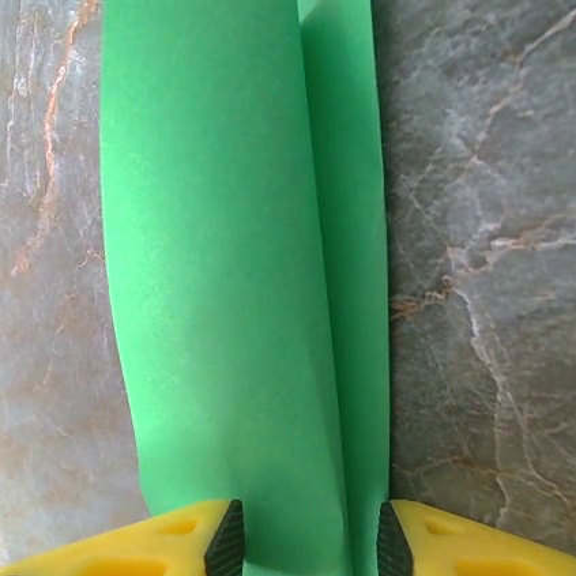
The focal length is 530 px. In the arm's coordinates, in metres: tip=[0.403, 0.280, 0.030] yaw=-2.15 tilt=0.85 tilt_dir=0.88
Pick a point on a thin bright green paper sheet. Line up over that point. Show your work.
Thin bright green paper sheet: at (243, 180)
Spot straight below the gripper: (312, 522)
Offset right in the picture ≈ -0.004 m
Offset up in the picture ≈ 0.059 m
Picture right, in the arm's axes = (cos(yaw), sin(yaw)) = (cos(-2.15), sin(-2.15)) = (-0.547, -0.837)
Picture up, in the arm's axes = (-sin(yaw), cos(yaw)) = (0.837, -0.547)
Move = offset right × picture right + offset up × picture up = -0.004 × (-0.547, -0.837) + 0.059 × (0.837, -0.547) = (0.052, -0.029) m
Goal = tip + move = (0.403, 0.280) + (0.052, -0.029) = (0.455, 0.251) m
Length of the move = √(0.052² + (-0.029)²) = 0.060 m
Lined up already (within 0.02 m)? 0.060 ≥ 0.02, so no
